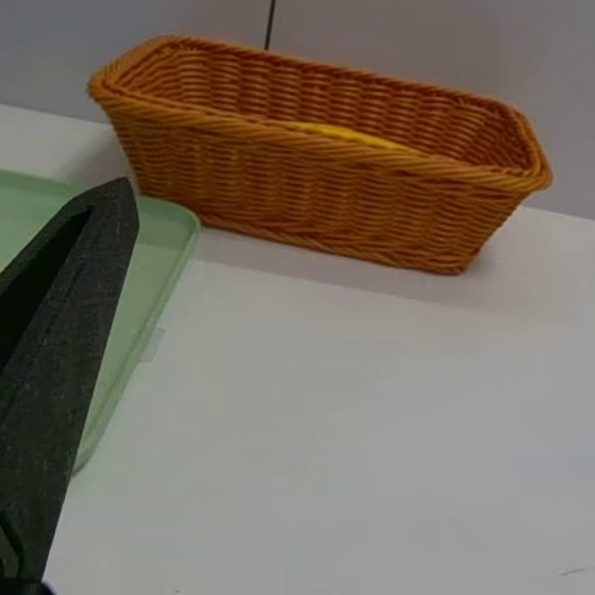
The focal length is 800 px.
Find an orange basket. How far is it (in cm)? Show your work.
Pixel: (313, 157)
Edges: (103, 112), (526, 199)
Apparent size = √((526 − 103)² + (199 − 112)²) = 432 px
Physical size ≈ 25.7 cm
Distance from the camera = focal length × physical size / apparent size = 800 × 25.7 / 432 = 47.6 cm
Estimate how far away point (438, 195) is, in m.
0.486
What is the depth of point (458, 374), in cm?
42.3
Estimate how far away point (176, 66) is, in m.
0.612
